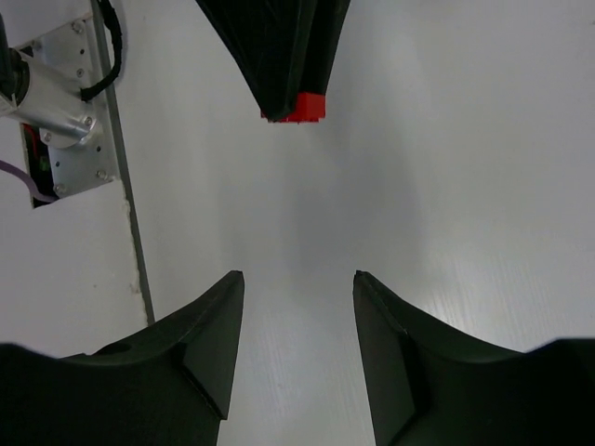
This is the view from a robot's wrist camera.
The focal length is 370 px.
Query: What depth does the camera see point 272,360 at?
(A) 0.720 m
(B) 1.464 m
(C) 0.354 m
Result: C
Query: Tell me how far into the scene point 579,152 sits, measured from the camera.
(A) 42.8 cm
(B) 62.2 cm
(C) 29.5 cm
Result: C
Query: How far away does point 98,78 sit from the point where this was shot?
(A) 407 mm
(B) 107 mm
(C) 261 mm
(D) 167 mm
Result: A
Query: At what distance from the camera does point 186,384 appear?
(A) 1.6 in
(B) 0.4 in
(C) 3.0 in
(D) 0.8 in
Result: C
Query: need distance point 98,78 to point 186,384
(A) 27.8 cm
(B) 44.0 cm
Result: B
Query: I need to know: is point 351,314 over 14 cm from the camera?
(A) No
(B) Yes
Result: B
